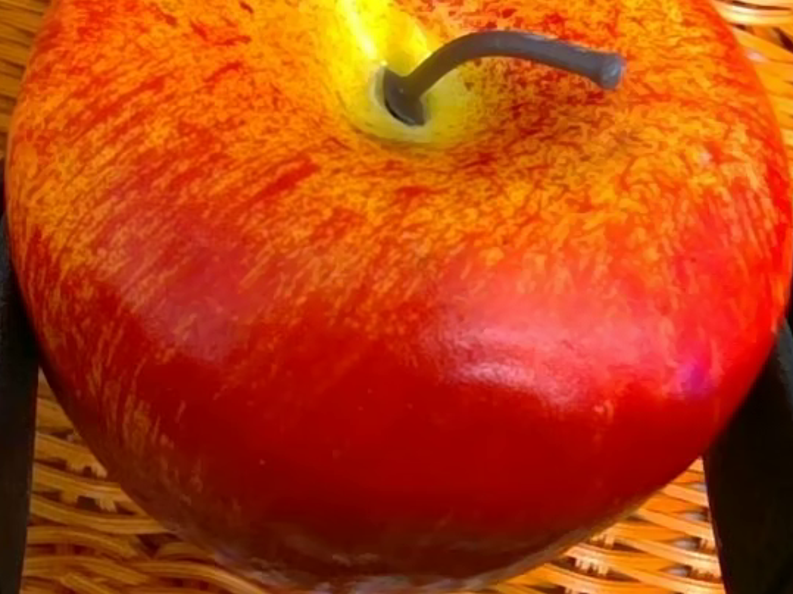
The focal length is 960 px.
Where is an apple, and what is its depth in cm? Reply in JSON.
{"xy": [409, 275], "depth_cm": 7.2}
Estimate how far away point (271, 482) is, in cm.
7.4
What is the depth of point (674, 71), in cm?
8.5
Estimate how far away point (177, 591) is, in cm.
16.9
